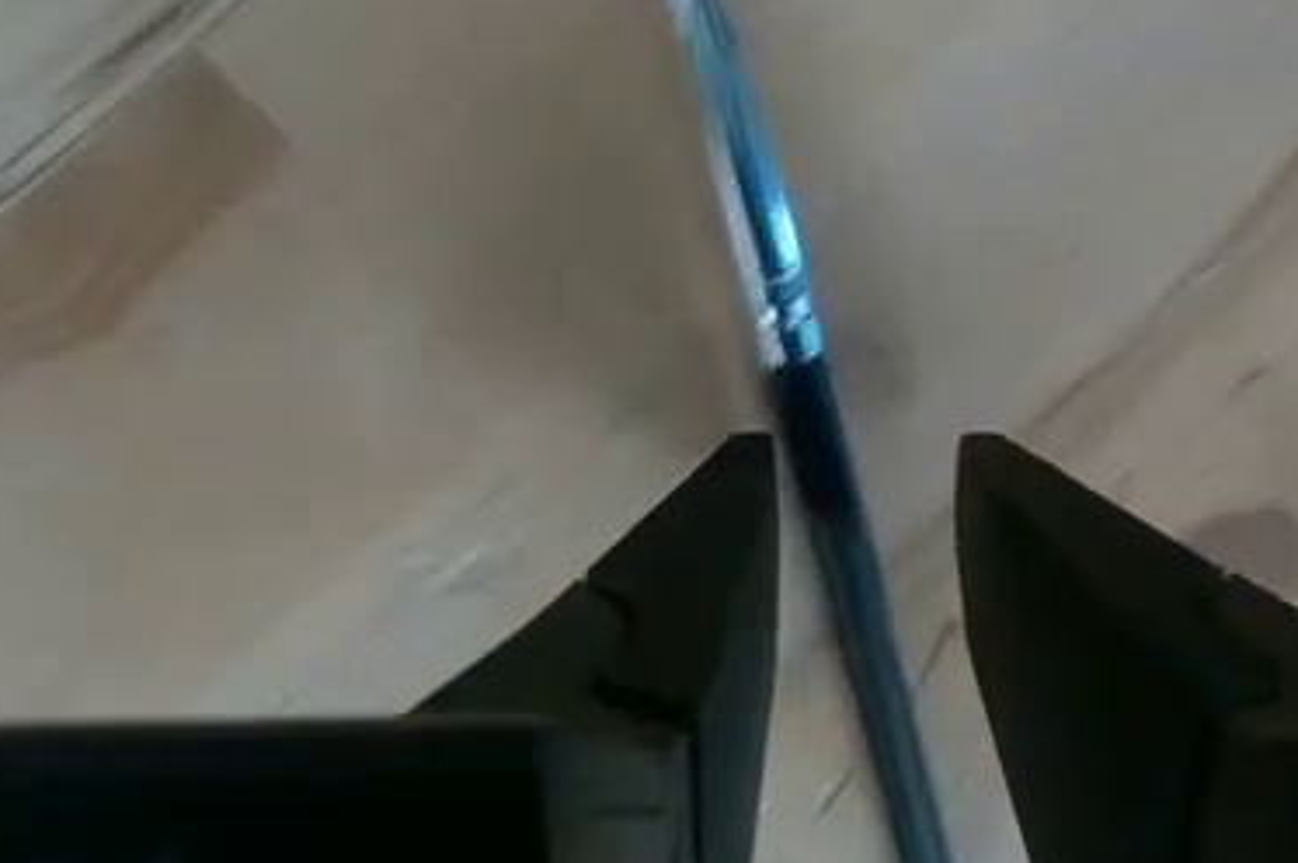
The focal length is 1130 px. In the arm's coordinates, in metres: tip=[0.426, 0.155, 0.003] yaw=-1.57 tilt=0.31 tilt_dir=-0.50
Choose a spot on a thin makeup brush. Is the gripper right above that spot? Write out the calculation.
Thin makeup brush: at (763, 248)
Spot straight below the gripper: (871, 461)
Error right in the image ≈ -0.011 m
Error up in the image ≈ 0.022 m
Image right, in the arm's axes = (cos(yaw), sin(yaw)) = (cos(-1.57), sin(-1.57)) = (0.001, -1.000)
Image up, in the arm's axes = (-sin(yaw), cos(yaw)) = (1.000, 0.001)
Move = error right × image right + error up × image up = -0.011 × (0.001, -1.000) + 0.022 × (1.000, 0.001) = (0.022, 0.011) m
New position = tip + move = (0.426, 0.155) + (0.022, 0.011) = (0.448, 0.166) m
Length of the move = √(0.022² + 0.011²) = 0.025 m
Lined up (within 0.02 m)? 0.025 ≥ 0.02, so no
